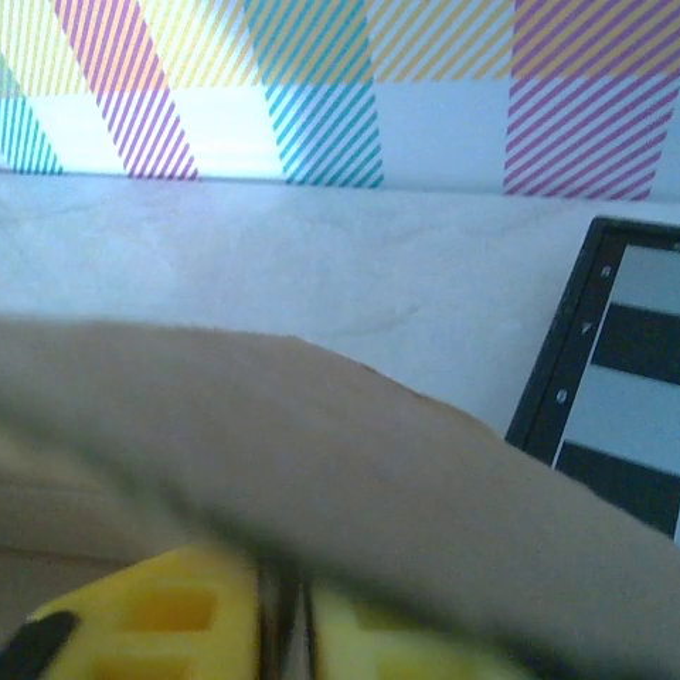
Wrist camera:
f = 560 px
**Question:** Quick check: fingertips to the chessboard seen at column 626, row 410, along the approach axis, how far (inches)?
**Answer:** The chessboard is 4.5 inches ahead.

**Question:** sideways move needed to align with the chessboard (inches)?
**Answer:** 5.3 inches to the right or so.

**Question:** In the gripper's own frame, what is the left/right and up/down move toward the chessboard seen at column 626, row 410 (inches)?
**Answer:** You'd move 5.3 inches to the right and 1.8 inches down.

